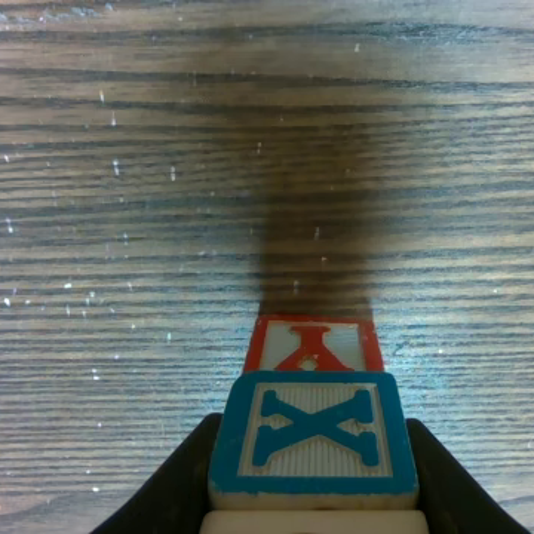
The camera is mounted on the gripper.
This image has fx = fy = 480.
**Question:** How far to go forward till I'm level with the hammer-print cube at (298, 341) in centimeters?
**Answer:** 2.2cm.

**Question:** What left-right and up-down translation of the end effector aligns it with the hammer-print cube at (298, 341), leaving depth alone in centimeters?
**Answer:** It needs 0.6cm left and 0.9cm up.

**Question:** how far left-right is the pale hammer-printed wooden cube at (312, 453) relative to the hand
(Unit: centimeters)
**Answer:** Estimate: 0.2cm left.

